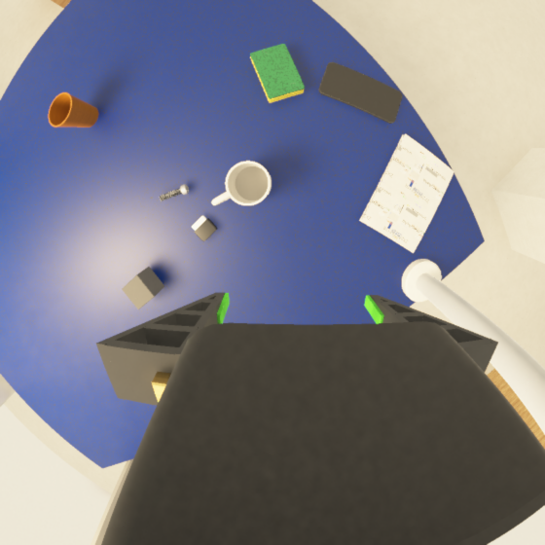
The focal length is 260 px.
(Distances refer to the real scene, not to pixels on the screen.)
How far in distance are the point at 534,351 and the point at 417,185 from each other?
2.494 meters

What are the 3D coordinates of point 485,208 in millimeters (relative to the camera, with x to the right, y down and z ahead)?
(1197, -359, 1121)

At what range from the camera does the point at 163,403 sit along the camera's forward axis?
0.036 metres

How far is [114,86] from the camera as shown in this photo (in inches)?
14.89

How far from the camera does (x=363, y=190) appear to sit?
1.464 feet

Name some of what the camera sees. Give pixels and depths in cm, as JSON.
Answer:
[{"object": "book", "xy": [408, 194], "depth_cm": 43.3}, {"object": "plug", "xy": [203, 228], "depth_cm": 46.6}, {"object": "cup", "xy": [76, 115], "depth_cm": 33.0}, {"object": "block", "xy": [143, 287], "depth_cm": 46.1}, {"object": "bolt", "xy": [175, 193], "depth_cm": 44.2}, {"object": "phone", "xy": [360, 91], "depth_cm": 37.8}]

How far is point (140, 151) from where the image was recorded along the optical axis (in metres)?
0.428

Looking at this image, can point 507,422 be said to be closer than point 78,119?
Yes

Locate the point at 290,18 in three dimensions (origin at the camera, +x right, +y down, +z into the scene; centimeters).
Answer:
(3.4, -48.2, 33.5)

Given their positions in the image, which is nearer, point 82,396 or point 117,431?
point 82,396

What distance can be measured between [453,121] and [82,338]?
178.6cm

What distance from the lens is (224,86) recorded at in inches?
15.29

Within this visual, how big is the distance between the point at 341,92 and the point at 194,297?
484mm

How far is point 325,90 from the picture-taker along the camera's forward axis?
38.1 centimetres

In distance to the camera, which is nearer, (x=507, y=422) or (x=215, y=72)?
(x=507, y=422)

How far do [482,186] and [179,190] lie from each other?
150.7cm

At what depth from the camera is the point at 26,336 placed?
0.596 meters

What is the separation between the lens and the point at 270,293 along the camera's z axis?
0.516 metres
